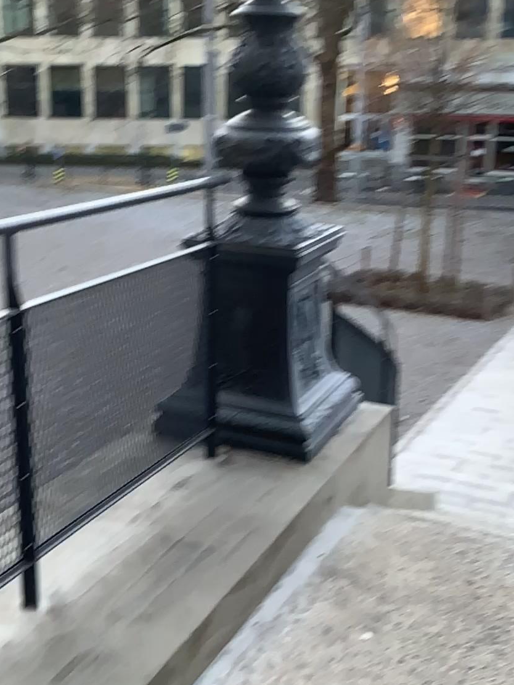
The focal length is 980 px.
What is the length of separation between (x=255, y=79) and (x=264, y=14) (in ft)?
0.71

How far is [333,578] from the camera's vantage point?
3077mm

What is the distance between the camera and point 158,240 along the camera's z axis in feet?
9.91

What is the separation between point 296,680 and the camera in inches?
100

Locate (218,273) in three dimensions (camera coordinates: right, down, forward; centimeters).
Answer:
(-14, -25, 351)

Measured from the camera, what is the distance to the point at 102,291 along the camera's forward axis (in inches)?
108

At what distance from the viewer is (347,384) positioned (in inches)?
160

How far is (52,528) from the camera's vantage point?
267 cm

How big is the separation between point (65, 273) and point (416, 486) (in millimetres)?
2070

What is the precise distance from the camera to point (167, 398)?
3.21m

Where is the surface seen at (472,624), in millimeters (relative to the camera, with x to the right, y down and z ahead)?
(609, 799, 2819)

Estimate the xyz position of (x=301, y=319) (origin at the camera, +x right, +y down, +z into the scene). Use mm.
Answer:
(167, -86, 3704)

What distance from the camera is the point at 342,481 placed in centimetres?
377

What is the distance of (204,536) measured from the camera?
2.96m
